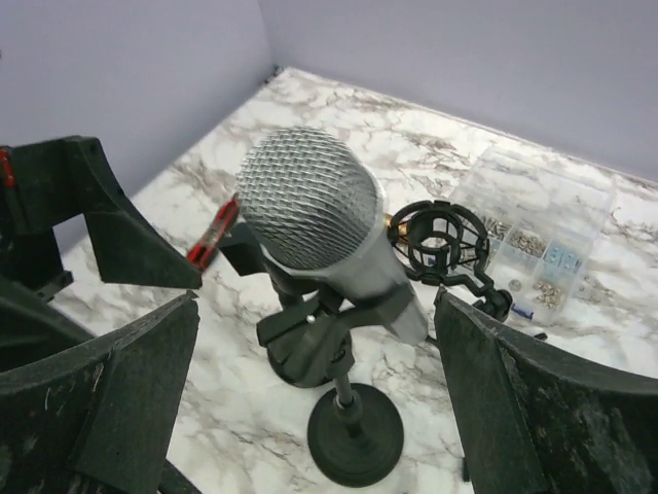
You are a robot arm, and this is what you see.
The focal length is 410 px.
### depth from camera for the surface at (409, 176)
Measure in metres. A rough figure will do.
Roughly 0.68 metres.

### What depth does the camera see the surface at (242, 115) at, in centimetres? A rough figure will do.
Roughly 82 centimetres.

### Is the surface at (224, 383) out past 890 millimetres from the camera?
Nope.

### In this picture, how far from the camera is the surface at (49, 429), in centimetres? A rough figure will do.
Roughly 7 centimetres.

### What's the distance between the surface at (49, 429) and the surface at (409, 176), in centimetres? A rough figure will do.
Roughly 65 centimetres.

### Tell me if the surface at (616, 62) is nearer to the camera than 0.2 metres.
Nope.

